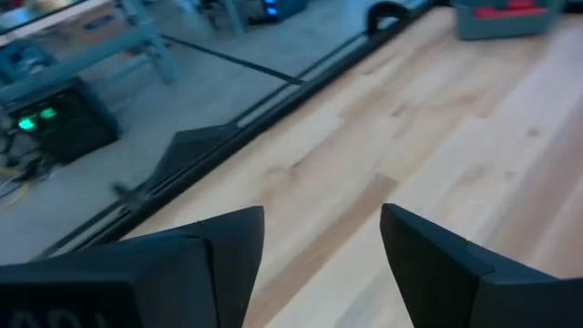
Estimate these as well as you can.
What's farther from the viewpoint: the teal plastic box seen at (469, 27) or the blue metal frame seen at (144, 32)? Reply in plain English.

The blue metal frame is the farther one.

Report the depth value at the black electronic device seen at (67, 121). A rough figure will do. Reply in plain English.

That's 86 in.

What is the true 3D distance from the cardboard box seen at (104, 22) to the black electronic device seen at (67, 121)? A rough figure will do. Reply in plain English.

I'd say 35 in.

